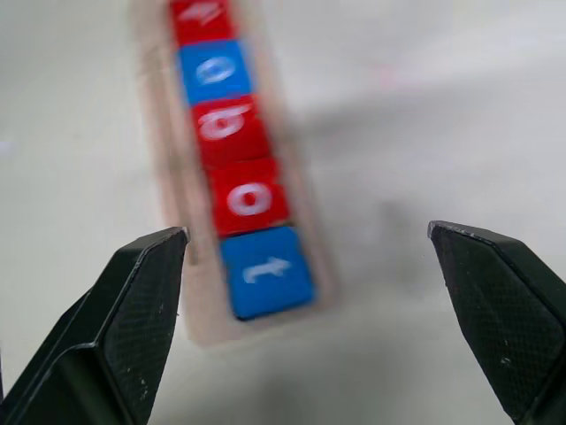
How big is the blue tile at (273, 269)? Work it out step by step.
Actual size ≈ 3.5 cm
Opposite edges: (228, 281), (305, 261)
Size in the image = sqrt((305 - 228)^2 + (281 - 261)^2) = 80 px
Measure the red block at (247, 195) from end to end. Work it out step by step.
Actual size ≈ 3.3 cm
Opposite edges: (213, 202), (283, 189)
Size in the image = sqrt((283 - 213)^2 + (202 - 189)^2) = 71 px
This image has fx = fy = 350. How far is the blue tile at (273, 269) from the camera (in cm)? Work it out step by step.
Distance from the camera = focal length * actual size / size in the image = 350 * 3.5 / 80 = 15.3 cm
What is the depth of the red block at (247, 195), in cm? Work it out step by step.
Distance from the camera = focal length * actual size / size in the image = 350 * 3.3 / 71 = 16.3 cm
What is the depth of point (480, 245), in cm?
7.8
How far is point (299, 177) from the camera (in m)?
0.175
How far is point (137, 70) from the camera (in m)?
0.182
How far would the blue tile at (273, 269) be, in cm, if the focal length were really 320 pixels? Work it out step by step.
Distance from the camera = focal length * actual size / size in the image = 320 * 3.5 / 80 = 14.0 cm
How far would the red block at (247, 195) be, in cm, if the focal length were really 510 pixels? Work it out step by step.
Distance from the camera = focal length * actual size / size in the image = 510 * 3.3 / 71 = 23.7 cm
